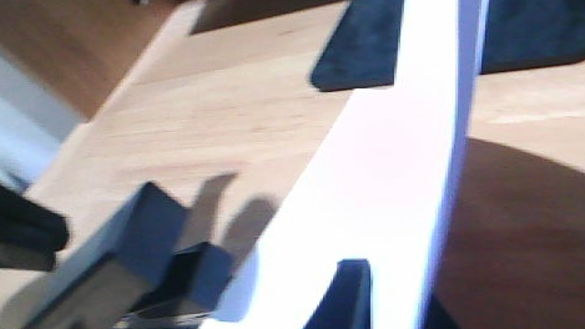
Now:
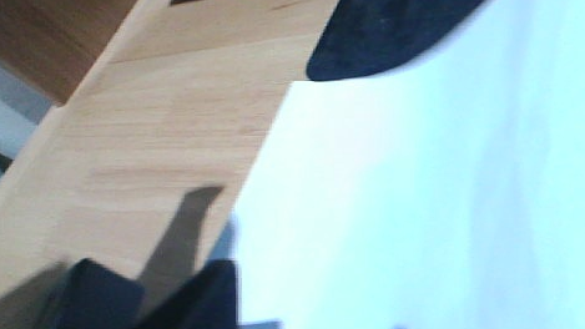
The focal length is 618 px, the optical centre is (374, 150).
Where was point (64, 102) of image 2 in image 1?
[90, 119]
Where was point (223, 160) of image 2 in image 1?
[237, 153]
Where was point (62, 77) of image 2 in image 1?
[90, 97]
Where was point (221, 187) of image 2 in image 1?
[234, 174]
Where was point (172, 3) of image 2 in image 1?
[190, 33]
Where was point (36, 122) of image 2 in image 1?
[62, 139]
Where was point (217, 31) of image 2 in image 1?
[230, 54]
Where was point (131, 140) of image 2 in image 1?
[154, 145]
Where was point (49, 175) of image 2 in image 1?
[77, 179]
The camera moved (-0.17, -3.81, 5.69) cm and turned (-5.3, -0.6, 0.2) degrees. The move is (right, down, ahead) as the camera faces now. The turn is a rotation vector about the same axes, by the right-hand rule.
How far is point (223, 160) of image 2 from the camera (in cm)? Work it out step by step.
Same point in image 1: (237, 153)
Lens distortion: small
Without the rotation = (237, 153) rotated by (5.3, 0.6, -0.2) degrees = (243, 96)
Shift in y = 96 - 160 = -64 px
Pixels from centre = 96 - 150 = -54 px
Depth = (focal length * move down - pixels from centre * move ahead) / shift = (618 * (-3.81) - (-54) * 5.69) / (-64) = (-2354.58 - (-307.26)) / (-64) = -2047.32 / (-64) = 32.0 cm
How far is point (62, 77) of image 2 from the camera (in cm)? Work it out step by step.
Same point in image 1: (90, 97)
Lens distortion: small
Without the rotation = (90, 97) rotated by (5.3, 0.6, -0.2) degrees = (94, 40)
Shift in y = 40 - 77 = -37 px
Pixels from centre = 40 - 150 = -110 px
Depth = (focal length * move down - pixels from centre * move ahead) / shift = (618 * (-3.81) - (-110) * 5.69) / (-37) = (-2354.58 - (-625.9)) / (-37) = -1728.68 / (-37) = 46.7 cm
